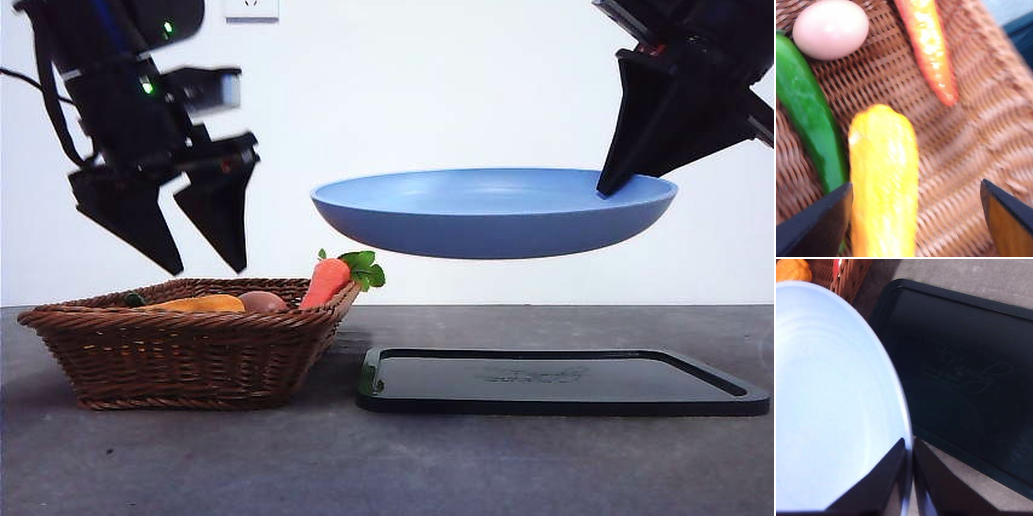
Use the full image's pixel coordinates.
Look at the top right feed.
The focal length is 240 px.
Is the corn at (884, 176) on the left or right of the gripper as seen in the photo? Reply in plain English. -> Compared with the jaws, the corn at (884, 176) is off to the left.
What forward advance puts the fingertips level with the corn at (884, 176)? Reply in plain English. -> The fingertips would come level with the corn at (884, 176) after a forward move of 3.4 cm.
